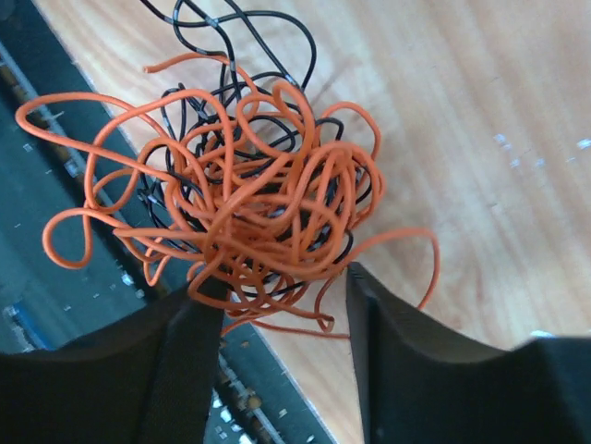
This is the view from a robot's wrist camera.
Give me the range from the camera to the point at (x=288, y=216). In cm, please. Leave out the unit. 11
What's the z-distance of the point at (x=81, y=310) from the camera? In cm, please. Leave out the unit. 19
Distance of the point at (x=16, y=267) from the lens? In cm, please. Leave out the unit. 19
Can you tell me whether the point at (x=469, y=288) or the point at (x=48, y=57) is closer to the camera? point at (x=469, y=288)
